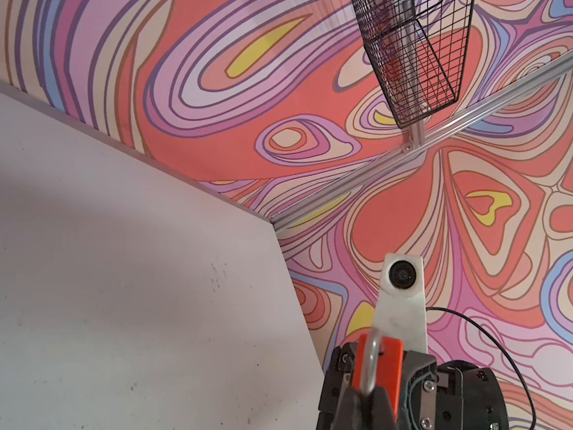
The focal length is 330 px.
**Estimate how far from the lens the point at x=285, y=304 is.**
Maybe 74.6 cm.

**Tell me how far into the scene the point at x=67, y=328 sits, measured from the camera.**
I'd estimate 34.5 cm.

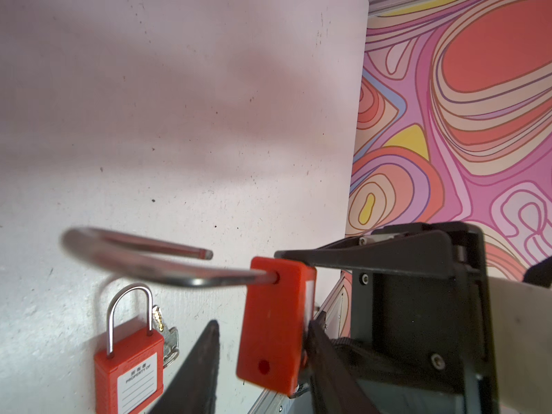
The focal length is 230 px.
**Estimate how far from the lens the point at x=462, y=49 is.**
Maybe 57.2 cm.

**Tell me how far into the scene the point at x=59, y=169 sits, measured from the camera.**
I'd estimate 11.6 cm.

